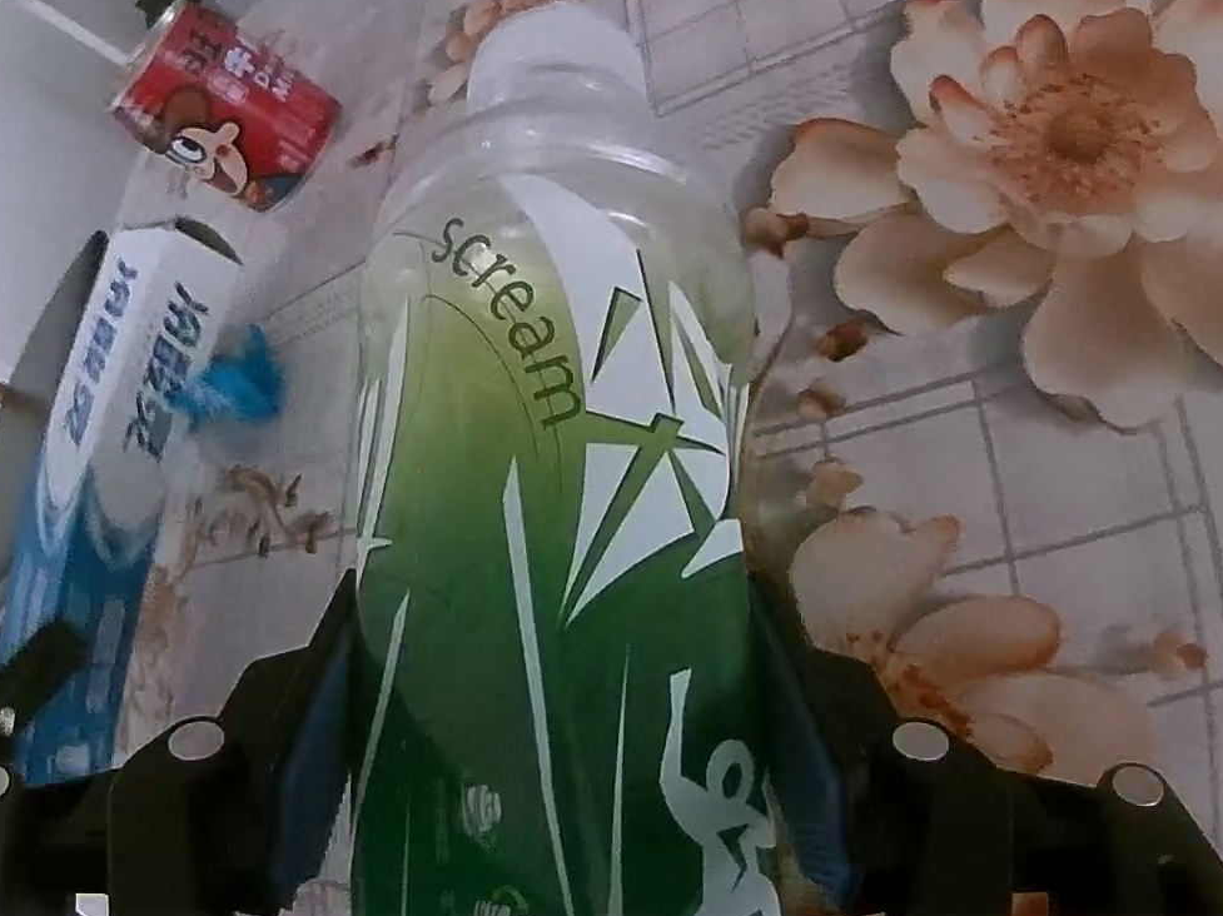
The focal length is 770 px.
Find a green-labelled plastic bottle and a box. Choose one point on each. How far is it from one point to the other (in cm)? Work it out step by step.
Green-labelled plastic bottle: at (560, 585), depth ≈ 8.3 cm
Box: at (109, 447), depth ≈ 20.7 cm
Offset in the image plane ≈ 14.0 cm
Depth offset = 20.7 − 8.3 = 12.4 cm
Total distance = √(offset in the image plane² + depth offset²) = √(14.0² + 12.4²) = 18.7 cm
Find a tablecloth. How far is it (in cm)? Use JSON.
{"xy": [1173, 209], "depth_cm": 10.5}
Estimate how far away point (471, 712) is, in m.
0.078
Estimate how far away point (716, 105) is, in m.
0.182
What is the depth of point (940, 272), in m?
0.132
